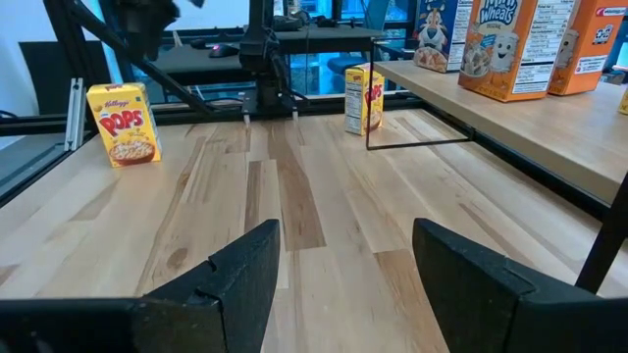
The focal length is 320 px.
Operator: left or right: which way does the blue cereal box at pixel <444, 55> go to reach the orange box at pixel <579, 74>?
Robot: right
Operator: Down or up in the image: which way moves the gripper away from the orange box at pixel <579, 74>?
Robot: down
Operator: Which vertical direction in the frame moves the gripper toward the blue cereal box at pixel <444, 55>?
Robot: up
